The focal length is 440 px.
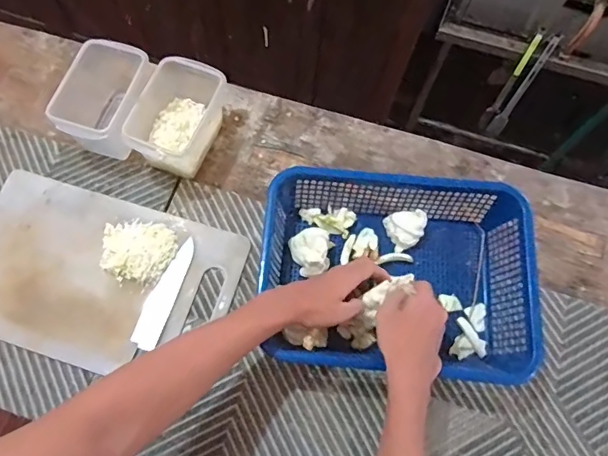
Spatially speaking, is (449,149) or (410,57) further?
(410,57)

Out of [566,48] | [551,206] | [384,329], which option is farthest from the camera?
[566,48]

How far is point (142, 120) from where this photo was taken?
654 mm

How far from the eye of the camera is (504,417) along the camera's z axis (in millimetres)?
582

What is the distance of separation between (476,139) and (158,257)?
1308 millimetres

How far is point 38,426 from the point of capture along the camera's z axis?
1.032 feet

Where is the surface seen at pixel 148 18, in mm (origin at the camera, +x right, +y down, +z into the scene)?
(-541, -717, 1553)

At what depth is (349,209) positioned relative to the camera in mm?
659

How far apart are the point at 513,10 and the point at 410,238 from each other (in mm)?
815

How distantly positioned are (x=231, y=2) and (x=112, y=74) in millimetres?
759

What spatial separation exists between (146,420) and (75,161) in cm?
47.9

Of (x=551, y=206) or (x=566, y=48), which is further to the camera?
(x=566, y=48)

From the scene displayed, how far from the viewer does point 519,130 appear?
1.473m

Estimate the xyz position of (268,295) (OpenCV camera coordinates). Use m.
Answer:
(-0.044, 0.083, 0.525)

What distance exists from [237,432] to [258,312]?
0.192 meters

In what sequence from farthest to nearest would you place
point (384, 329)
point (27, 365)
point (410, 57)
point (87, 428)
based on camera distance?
point (410, 57)
point (27, 365)
point (384, 329)
point (87, 428)

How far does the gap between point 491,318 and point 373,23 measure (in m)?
1.066

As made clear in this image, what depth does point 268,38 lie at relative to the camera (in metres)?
1.469

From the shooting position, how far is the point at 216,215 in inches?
26.46

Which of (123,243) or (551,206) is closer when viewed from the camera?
(123,243)

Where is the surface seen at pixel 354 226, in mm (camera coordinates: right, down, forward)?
(73, 1, 673)

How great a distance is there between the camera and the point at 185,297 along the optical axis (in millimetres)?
614

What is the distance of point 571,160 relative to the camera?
1.386 meters
